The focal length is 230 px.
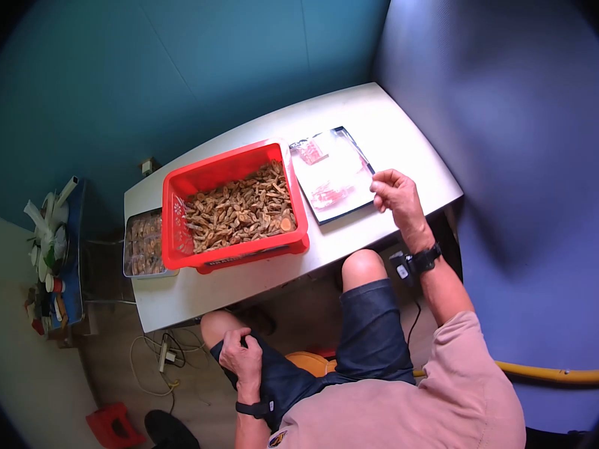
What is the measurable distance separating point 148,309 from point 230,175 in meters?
0.43

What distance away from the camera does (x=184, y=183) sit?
1.566ft

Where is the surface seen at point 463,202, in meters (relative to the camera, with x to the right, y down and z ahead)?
(0.456, -0.064, 0.520)

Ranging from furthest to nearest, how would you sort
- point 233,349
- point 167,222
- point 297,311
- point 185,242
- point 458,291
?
point 297,311
point 185,242
point 167,222
point 233,349
point 458,291

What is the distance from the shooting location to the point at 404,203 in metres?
0.36

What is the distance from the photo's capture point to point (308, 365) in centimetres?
54.4

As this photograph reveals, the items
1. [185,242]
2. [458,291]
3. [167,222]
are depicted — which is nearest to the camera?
[458,291]

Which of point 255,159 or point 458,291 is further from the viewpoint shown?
point 255,159

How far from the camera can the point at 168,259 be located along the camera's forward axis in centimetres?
39.4

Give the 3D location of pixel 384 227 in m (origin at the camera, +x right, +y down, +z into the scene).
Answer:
(0.203, 0.006, 0.523)

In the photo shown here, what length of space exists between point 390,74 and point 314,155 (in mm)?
374

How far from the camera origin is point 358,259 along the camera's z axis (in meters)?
0.49

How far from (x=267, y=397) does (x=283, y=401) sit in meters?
0.05

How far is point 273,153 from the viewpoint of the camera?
470 mm

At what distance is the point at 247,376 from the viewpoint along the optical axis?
371 mm

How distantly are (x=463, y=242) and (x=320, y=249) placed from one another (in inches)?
16.39

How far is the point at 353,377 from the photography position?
0.42 meters

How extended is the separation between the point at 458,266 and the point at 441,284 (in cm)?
37.0

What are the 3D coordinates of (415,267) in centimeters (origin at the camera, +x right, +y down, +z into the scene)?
(21.0, 7.8, 37.4)

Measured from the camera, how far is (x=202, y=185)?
1.694ft

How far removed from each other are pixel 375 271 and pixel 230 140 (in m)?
0.52

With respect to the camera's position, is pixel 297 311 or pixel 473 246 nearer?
pixel 473 246
